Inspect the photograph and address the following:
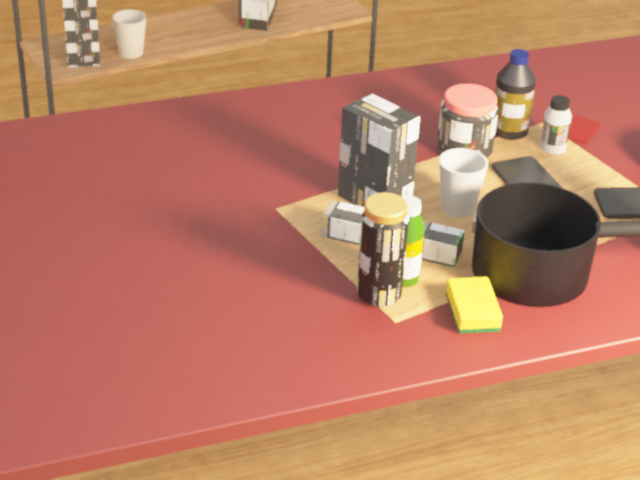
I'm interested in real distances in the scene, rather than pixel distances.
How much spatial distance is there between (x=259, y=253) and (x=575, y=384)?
1.299m

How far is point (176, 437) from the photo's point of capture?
1.577 m

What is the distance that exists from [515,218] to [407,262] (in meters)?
0.207

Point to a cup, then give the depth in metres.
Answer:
(461, 181), 1.924 metres

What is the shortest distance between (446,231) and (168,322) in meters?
0.420

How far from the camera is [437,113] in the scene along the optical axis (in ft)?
7.308

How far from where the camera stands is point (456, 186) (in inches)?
76.10

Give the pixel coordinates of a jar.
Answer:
(382,249)

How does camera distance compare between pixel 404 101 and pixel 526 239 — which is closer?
pixel 526 239

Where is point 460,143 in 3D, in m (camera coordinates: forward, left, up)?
(2.073, -0.221, 0.152)

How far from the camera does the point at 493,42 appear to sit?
4326 millimetres

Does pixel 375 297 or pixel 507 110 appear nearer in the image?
pixel 375 297

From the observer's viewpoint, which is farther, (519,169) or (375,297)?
(519,169)

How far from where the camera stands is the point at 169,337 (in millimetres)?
1723

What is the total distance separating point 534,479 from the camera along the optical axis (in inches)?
106.88

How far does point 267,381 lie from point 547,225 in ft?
1.673

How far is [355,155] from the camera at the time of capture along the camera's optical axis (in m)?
1.942

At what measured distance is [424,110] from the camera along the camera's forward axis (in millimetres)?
2234

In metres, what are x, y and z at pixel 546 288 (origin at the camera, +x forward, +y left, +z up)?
(1.783, -0.306, -0.066)
